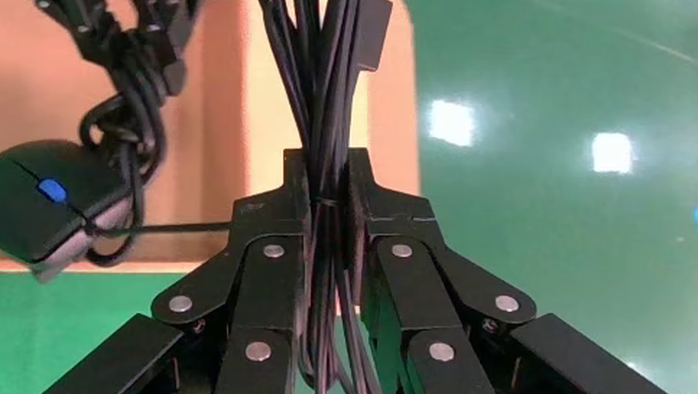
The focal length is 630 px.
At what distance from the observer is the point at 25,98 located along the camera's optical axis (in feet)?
1.304

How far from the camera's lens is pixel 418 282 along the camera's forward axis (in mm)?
106

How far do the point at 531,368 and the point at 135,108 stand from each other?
24.9 centimetres

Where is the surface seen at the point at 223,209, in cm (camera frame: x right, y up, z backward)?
(-9.3, -0.9, -46.0)

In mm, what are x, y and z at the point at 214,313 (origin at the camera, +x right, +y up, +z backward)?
(-22, -19, -101)

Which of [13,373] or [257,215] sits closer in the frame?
[257,215]

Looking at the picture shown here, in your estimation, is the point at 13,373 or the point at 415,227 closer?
the point at 415,227

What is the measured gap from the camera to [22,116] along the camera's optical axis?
396mm

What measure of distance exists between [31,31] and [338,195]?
35.3 centimetres

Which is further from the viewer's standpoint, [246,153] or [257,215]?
[246,153]

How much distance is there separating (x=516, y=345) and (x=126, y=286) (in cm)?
38.1

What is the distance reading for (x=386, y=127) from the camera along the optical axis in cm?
60.1

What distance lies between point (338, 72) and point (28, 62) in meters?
0.344

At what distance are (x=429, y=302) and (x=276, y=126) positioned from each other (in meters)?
0.396

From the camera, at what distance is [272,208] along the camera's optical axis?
0.129 metres

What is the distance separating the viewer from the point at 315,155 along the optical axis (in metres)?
0.142

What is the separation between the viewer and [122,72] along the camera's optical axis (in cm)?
28.9

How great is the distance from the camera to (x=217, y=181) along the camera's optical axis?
465 millimetres

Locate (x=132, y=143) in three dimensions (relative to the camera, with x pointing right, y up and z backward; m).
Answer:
(-0.109, 0.027, -0.308)

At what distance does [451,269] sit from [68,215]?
22.3 centimetres

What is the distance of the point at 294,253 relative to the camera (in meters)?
0.113
